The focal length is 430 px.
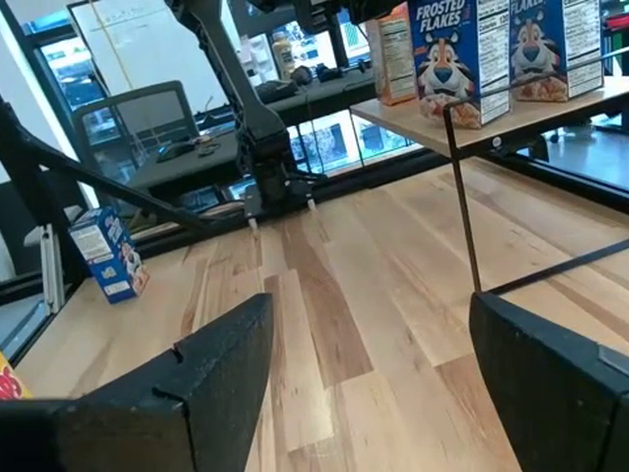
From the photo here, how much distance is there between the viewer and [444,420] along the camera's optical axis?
285 mm

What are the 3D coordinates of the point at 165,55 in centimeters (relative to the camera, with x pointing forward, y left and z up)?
(285.7, 97.9, 119.1)

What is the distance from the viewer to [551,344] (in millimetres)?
72

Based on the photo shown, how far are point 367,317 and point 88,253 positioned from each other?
0.40m

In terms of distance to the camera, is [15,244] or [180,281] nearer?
[180,281]

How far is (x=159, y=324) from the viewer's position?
1.734 ft

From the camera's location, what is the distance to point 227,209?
834 mm

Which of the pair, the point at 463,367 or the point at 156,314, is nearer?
the point at 463,367

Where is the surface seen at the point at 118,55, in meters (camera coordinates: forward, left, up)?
(2.806, 1.262, 1.165)

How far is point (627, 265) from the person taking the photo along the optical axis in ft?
1.21

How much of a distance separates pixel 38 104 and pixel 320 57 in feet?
8.73

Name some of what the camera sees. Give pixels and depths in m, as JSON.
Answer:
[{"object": "shelf board", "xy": [526, 112], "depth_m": 0.364}]

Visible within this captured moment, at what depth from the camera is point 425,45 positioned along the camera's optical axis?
373 millimetres

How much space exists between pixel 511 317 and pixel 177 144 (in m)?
1.37

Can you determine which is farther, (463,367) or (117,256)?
(117,256)

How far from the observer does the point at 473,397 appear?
294mm

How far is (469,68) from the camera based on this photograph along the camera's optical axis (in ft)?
1.12

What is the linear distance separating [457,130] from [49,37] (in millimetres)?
3697
